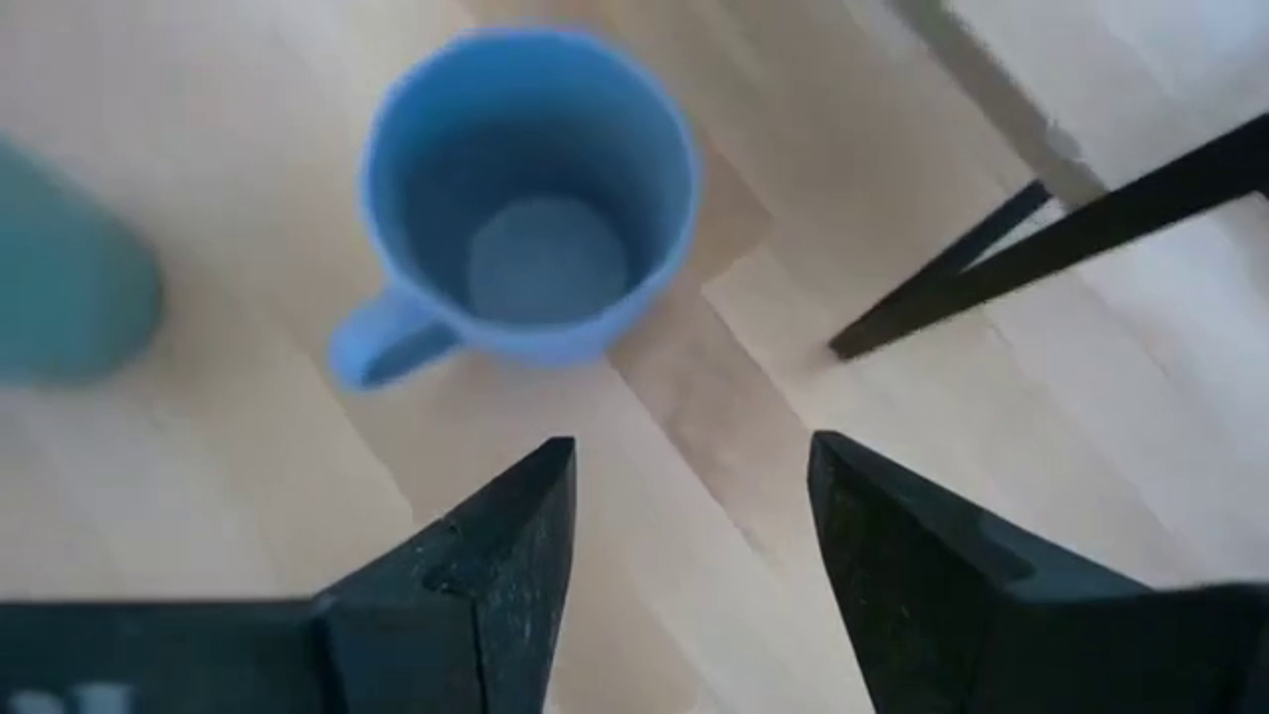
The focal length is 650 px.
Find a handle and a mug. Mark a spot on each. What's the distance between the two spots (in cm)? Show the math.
Handle: pixel (389, 340), depth ≈ 17.5 cm
Mug: pixel (530, 169), depth ≈ 23.5 cm
Gap across the image ≈ 7.0 cm
Depth gap = 23.5 − 17.5 = 6.0 cm
Distance = √(gap across the image² + depth gap²) = √(7.0² + 6.0²) = 9.2 cm
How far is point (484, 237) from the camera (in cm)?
25.9
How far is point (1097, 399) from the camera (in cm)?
27.4
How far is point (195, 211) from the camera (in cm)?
26.1
